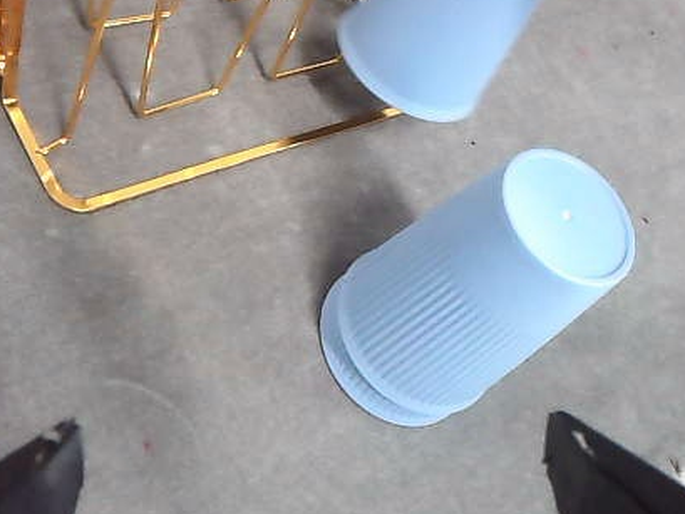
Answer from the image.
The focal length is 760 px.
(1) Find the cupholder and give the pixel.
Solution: (x=37, y=139)
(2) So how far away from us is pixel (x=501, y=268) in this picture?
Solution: about 10.3 in
